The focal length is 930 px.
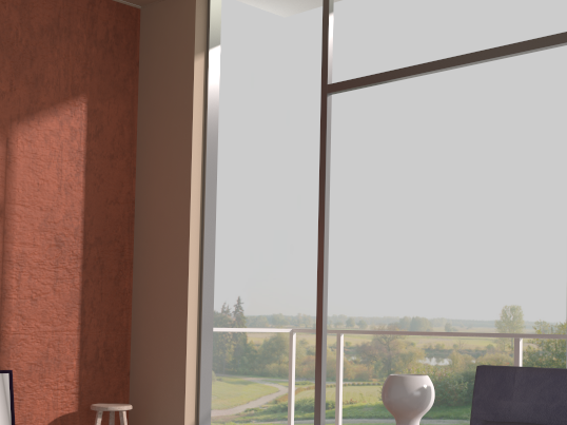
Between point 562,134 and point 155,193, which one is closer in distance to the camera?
point 155,193

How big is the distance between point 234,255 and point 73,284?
16.8 meters

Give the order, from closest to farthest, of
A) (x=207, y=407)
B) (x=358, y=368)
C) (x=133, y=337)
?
(x=207, y=407)
(x=133, y=337)
(x=358, y=368)

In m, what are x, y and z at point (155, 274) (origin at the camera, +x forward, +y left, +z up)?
(5.93, 0.80, -0.39)

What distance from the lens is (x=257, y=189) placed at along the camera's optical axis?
22876 mm

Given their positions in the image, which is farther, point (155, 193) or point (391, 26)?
point (391, 26)

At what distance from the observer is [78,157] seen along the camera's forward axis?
5.91 metres

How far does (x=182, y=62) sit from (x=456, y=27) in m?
18.8

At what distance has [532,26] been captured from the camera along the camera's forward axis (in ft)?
78.2

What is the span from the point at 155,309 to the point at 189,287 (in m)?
0.35

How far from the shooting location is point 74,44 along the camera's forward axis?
596 cm

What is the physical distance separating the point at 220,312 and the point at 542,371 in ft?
63.1

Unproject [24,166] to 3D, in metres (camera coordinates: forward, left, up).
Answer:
(5.66, 1.50, 0.26)

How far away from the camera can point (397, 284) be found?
899 inches

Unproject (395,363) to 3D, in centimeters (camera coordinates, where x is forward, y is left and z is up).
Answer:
(2258, -274, -369)

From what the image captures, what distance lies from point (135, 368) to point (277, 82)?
58.2 feet

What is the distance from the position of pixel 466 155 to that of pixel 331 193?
3554 millimetres

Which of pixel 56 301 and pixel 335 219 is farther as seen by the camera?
pixel 335 219

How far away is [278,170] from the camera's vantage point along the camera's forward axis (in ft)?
75.3

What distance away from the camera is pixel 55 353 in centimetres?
569

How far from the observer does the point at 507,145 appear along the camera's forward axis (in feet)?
76.8

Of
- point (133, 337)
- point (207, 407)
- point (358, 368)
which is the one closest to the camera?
point (207, 407)

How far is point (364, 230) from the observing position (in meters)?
22.9
